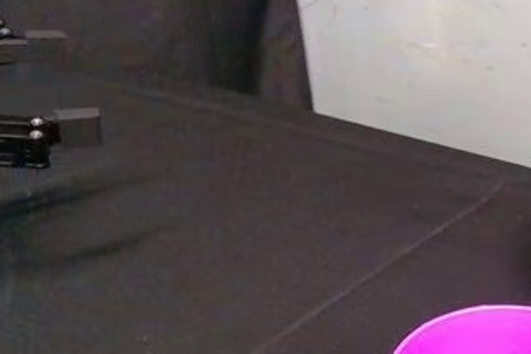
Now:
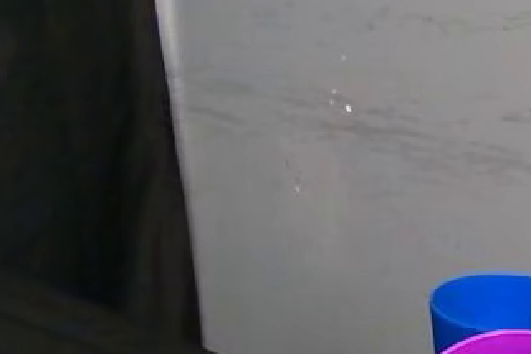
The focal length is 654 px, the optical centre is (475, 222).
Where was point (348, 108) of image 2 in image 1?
out of view
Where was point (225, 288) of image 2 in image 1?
[334, 103]
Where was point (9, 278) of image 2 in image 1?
[151, 74]
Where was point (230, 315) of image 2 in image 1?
hidden
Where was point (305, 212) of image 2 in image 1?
[409, 16]
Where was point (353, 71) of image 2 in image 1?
out of view
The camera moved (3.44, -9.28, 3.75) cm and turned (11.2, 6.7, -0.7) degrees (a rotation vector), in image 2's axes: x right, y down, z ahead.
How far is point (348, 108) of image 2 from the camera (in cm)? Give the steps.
In image 1: out of view, so can't triangulate
Depth by eye ≈ 79.4 cm
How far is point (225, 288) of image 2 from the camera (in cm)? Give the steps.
In image 1: (334, 103)
Lens distortion: small
Corrected for the turn = (334, 103) rotated by (-11.2, -6.7, 0.7) degrees = (255, 228)
Shift in y = 228 − 288 = -60 px
Pixels from centre = 228 − 222 = 6 px
Depth = (focal length × move down − pixels from centre × move ahead) / shift = (654 × (-9.28) − 6 × 3.75) / (-60) = (-6069.12 − 22.5) / (-60) = -6091.62 / (-60) = 101.5 cm
